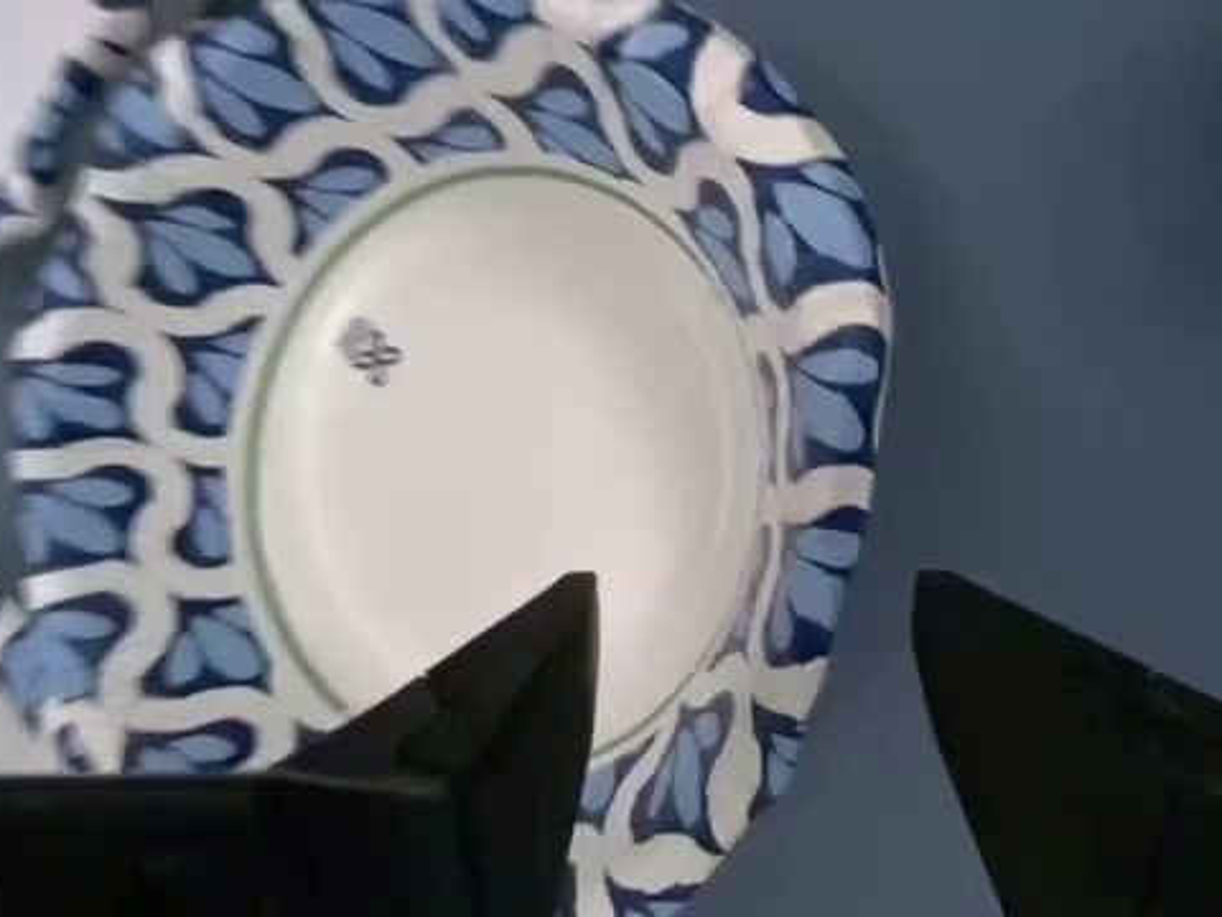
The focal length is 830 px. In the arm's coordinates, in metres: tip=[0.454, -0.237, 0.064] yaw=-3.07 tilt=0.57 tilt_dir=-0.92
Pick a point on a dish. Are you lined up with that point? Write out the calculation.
Dish: pixel (530, 396)
Where the gripper would land: (834, 593)
Error right in the picture ≈ -0.064 m
Error up in the picture ≈ 0.044 m
Picture right, in the arm's axes = (cos(yaw), sin(yaw)) = (cos(-3.07), sin(-3.07)) = (-0.997, -0.072)
Picture up, in the arm's axes = (-sin(yaw), cos(yaw)) = (0.072, -0.997)
Move = error right × picture right + error up × picture up = -0.064 × (-0.997, -0.072) + 0.044 × (0.072, -0.997) = (0.067, -0.039) m
Target = tip + move = (0.454, -0.237) + (0.067, -0.039) = (0.521, -0.276) m
Distance to move = √(0.067² + (-0.039)²) = 0.078 m
Lined up (within 0.02 m)? 0.078 ≥ 0.02, so no
